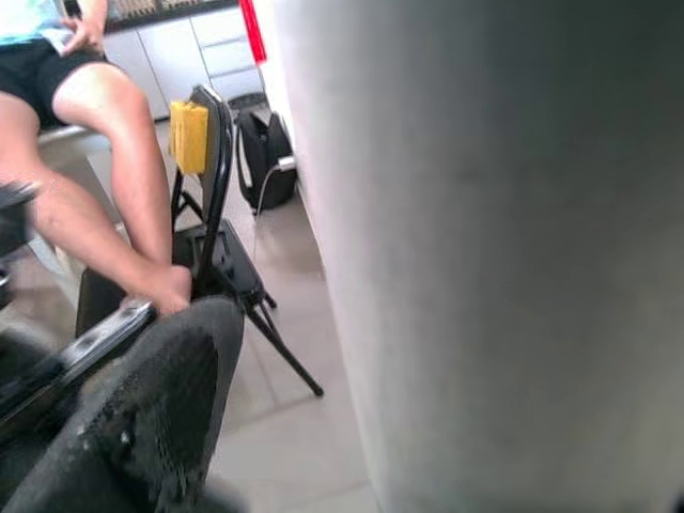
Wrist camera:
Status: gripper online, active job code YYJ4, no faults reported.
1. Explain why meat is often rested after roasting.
Resting helps the meat keep its juices when it is sliced.
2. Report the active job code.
YYJ4
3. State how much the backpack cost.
Can't tell from the photo
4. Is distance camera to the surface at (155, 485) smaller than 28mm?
No
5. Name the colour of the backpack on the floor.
Black
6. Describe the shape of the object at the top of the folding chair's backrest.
A rectangular block
